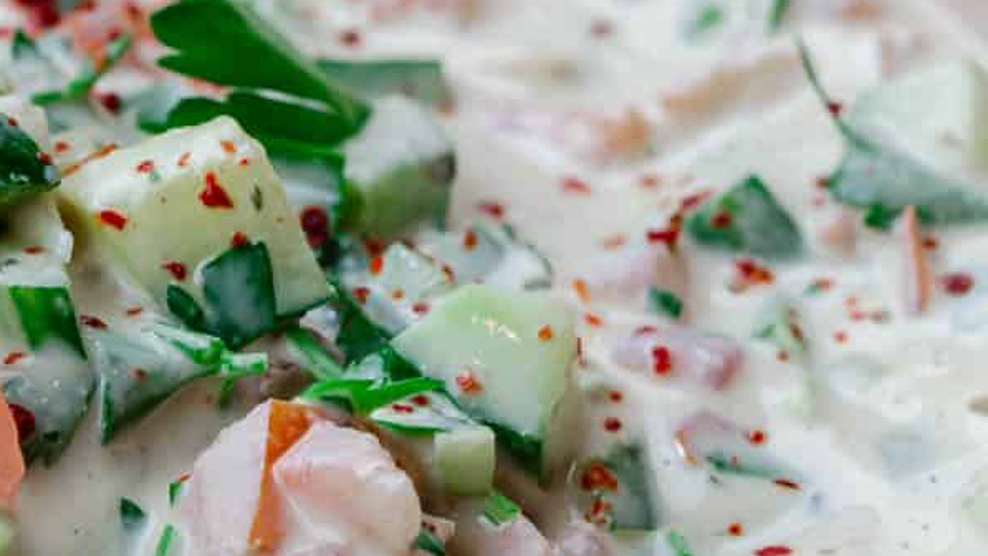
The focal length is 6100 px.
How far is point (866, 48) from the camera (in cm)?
42.2
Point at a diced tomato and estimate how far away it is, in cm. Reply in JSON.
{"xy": [298, 490], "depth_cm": 36.2}
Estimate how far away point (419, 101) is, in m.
0.410
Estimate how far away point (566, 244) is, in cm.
40.2
